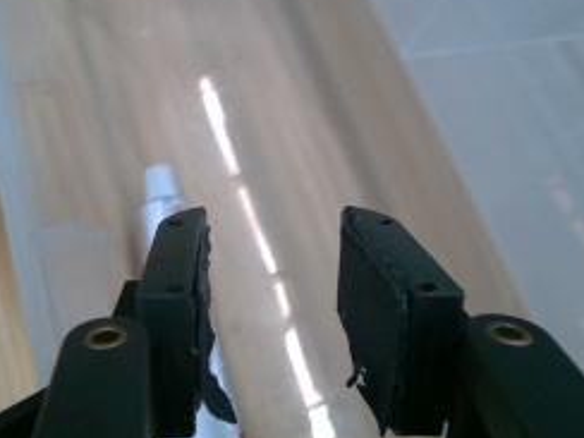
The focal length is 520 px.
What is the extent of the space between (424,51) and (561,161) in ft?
0.34

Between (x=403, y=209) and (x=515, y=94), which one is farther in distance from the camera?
(x=515, y=94)

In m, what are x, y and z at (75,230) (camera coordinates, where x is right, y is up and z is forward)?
(-0.095, -0.005, 0.218)

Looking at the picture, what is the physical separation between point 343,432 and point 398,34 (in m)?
0.23

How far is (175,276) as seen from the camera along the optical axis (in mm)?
77

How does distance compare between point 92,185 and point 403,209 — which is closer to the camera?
point 92,185

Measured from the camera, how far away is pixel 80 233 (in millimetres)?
218

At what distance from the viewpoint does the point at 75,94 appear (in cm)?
24.3

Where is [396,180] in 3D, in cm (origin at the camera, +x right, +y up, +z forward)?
(5.4, 2.0, 28.3)

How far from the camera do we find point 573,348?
27.9cm

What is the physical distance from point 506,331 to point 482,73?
299mm

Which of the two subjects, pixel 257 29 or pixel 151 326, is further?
pixel 257 29

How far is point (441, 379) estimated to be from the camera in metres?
0.08

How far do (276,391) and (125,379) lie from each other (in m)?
0.17

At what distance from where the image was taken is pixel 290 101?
0.28 metres

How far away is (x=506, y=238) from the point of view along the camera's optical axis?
29.1cm

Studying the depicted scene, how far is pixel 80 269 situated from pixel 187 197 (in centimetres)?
5.9

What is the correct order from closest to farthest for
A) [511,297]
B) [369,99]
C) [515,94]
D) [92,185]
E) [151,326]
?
[151,326], [92,185], [511,297], [369,99], [515,94]

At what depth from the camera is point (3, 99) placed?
0.436 ft

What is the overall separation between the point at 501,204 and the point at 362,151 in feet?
0.27

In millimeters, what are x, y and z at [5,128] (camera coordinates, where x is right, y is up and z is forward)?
(-76, 24, 130)

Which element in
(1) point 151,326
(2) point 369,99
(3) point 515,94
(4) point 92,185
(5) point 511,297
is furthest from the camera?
(3) point 515,94

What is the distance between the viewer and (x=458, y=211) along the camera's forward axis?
0.29 m
